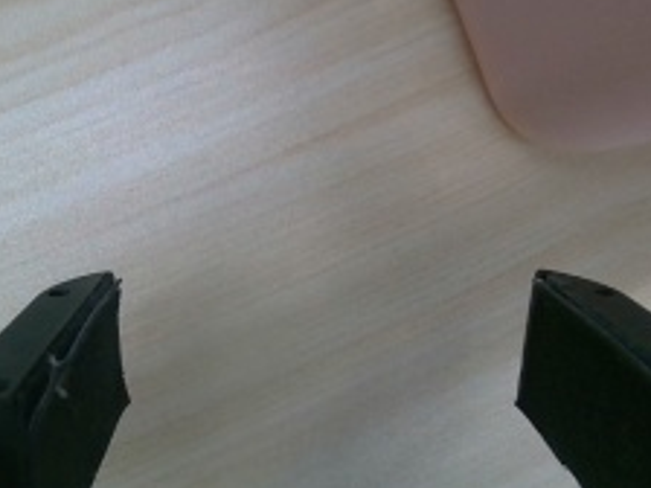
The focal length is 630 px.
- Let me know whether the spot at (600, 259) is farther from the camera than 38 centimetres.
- No
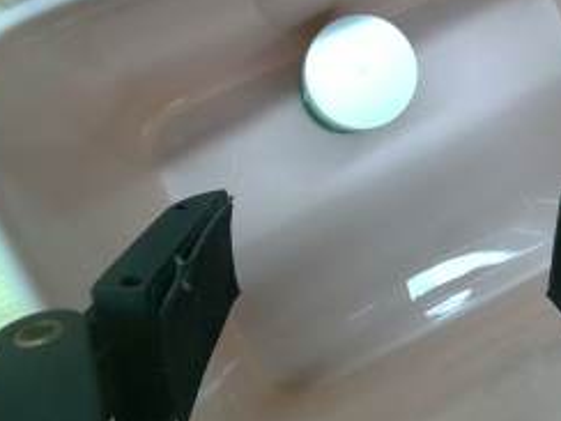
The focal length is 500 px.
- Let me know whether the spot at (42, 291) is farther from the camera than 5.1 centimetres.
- Yes
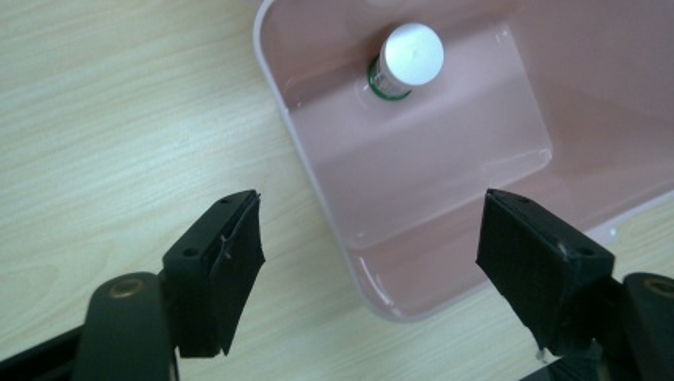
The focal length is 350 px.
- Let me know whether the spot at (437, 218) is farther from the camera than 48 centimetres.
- No
